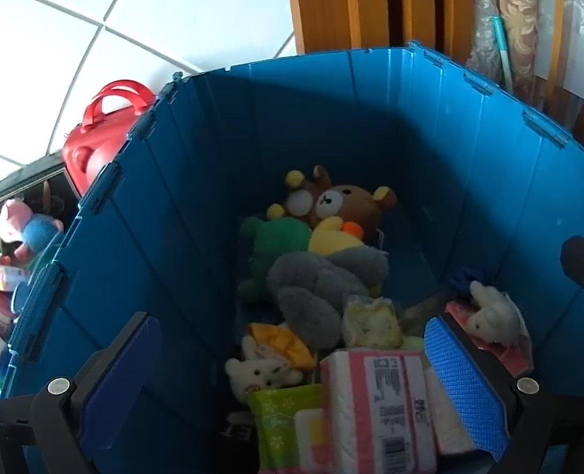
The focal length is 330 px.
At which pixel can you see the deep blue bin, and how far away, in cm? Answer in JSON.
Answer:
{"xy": [489, 186], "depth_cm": 32.3}

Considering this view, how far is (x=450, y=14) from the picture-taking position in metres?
0.649

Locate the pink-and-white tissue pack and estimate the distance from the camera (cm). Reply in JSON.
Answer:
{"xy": [381, 417], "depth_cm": 22.3}

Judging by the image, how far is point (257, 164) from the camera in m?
0.585

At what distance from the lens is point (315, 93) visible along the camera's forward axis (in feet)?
1.689

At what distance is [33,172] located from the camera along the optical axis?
2.006 feet

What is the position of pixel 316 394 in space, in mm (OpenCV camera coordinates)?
(22, 145, 280)

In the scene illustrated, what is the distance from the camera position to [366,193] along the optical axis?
0.531 metres

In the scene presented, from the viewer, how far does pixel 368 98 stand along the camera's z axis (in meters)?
0.525

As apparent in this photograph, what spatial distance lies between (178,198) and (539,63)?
128.9cm

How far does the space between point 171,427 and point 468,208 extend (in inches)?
15.92

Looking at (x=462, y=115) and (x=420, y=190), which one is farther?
(x=420, y=190)

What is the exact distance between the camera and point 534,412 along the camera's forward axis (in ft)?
0.179

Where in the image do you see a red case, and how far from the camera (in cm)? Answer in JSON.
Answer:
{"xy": [102, 143], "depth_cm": 56.9}

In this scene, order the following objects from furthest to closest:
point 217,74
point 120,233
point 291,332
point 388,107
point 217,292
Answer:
point 388,107, point 217,74, point 217,292, point 291,332, point 120,233

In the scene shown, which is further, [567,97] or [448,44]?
[567,97]

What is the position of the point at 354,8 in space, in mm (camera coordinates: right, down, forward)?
(140, -506, 598)

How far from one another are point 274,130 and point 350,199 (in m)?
0.179

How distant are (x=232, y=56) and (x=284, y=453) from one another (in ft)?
2.626

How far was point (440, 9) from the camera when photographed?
658mm
